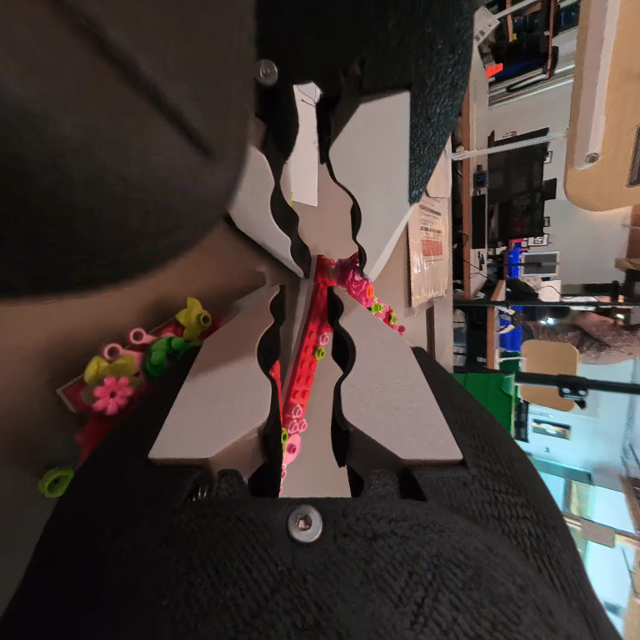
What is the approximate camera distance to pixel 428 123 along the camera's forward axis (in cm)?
8.5

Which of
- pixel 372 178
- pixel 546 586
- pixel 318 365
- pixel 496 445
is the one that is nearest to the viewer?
pixel 546 586

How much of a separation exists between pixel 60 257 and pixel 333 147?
84mm

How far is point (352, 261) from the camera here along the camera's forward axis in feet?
0.507

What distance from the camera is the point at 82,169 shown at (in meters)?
0.027

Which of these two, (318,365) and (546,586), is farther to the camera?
(318,365)

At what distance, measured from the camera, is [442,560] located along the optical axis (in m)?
0.047

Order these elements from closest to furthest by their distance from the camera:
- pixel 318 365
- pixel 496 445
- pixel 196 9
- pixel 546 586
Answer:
pixel 196 9
pixel 546 586
pixel 496 445
pixel 318 365

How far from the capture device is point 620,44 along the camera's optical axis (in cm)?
31.1

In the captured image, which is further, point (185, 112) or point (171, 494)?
point (171, 494)

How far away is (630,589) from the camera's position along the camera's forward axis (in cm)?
482.1

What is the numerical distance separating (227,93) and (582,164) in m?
0.485

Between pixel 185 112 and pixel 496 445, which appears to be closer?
pixel 185 112

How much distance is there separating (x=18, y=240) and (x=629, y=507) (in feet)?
25.366

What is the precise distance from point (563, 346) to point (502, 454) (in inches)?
74.24

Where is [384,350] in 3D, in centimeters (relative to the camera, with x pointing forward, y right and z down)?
(9.5, 2.0, 0.9)

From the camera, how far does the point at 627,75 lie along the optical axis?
0.324 meters

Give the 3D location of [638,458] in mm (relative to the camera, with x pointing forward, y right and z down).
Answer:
(5114, 5124, 2232)

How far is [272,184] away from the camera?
0.353 ft

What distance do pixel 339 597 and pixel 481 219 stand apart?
171.9 cm

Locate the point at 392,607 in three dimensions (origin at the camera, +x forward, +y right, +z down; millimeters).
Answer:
(43, 10, 40)

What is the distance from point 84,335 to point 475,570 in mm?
111

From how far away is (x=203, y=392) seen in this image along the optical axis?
7.9cm
